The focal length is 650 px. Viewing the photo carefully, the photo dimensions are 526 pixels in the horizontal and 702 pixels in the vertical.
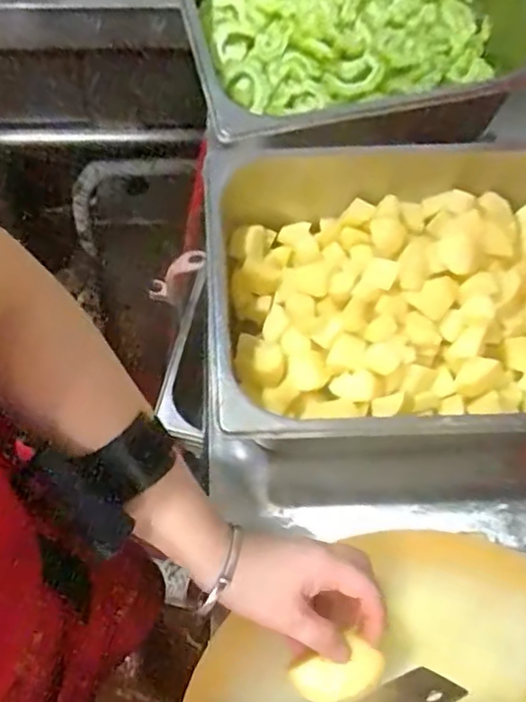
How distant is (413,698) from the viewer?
0.343m

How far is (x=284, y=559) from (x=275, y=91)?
1.509ft

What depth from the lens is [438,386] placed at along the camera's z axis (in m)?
0.532

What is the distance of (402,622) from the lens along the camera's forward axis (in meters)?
0.435

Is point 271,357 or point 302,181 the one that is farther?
point 302,181

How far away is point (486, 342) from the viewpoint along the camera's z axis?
548 millimetres

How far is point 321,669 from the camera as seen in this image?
15.30 inches

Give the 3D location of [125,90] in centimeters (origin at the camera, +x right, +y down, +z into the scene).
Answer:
(-18.1, -31.9, 91.0)

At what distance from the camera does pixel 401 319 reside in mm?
544

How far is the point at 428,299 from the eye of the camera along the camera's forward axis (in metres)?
0.541

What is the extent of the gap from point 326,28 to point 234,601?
53.5 cm

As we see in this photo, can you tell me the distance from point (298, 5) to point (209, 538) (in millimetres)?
542

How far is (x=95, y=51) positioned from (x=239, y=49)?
0.259 meters

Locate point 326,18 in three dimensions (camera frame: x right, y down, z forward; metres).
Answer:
(0.053, -0.292, 0.686)

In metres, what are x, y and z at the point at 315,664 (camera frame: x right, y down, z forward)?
(0.034, 0.203, 0.390)

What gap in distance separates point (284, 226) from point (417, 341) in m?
0.160

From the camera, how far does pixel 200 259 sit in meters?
0.713

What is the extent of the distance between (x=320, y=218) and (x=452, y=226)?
0.116 meters

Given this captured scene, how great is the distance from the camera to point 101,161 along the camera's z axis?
1298 millimetres

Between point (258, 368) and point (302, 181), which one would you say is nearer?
point (258, 368)
